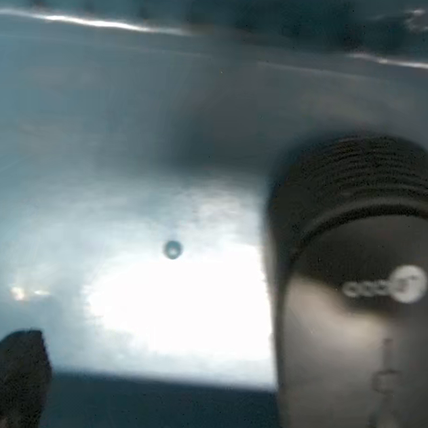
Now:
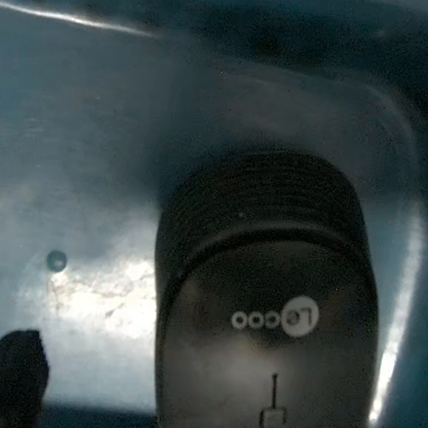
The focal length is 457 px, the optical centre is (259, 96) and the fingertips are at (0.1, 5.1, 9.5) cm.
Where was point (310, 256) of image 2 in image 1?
[413, 227]
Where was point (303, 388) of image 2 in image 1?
[414, 352]
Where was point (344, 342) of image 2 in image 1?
out of view
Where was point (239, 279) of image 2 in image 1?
[348, 252]
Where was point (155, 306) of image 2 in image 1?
[268, 285]
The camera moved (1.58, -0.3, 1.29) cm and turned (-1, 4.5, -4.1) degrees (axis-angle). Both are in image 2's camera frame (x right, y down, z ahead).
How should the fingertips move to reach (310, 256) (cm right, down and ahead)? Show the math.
In image 1: (413, 227)
Lens distortion: small
With the camera's turn undone = (413, 227) rotated by (1, -4.5, 4.1) degrees = (364, 225)
Parallax in x = 364 - 310 = 54 px
Pixels from centre = 364 - 259 = 105 px
Depth = (focal length * move right - pixels from centre * move ahead) / parallax = (457 * 1.58 - 105 * 1.29) / 54 = (722.06 - 135.45) / 54 = 586.61 / 54 = 10.9 cm
Right of the camera ~ 1.2 cm
Down from the camera ~ 3.5 cm
From the fingertips = (right, down, depth) - fingertips = (1.2, 3.5, 10.9) - (0.1, 5.1, 9.5) = (1.1, -1.6, 1.4) cm
If I closed now, would that point be between the fingertips? no
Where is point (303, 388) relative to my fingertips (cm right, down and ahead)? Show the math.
In image 1: (414, 352)
Lens distortion: small
With the camera's turn undone = (414, 352) rotated by (1, -4.5, 4.1) degrees = (356, 345)
Parallax in x = 356 - 303 = 53 px
Pixels from centre = 356 - 259 = 97 px
Depth = (focal length * move right - pixels from centre * move ahead) / parallax = (457 * 1.58 - 97 * 1.29) / 53 = (722.06 - 125.13) / 53 = 596.93 / 53 = 11.3 cm
Right of the camera ~ 1.1 cm
Down from the camera ~ 6.7 cm
From the fingertips = (right, down, depth) - fingertips = (1.1, 6.7, 11.3) - (0.1, 5.1, 9.5) = (1.0, 1.6, 1.8) cm
If I closed now, would that point be between the fingertips? no
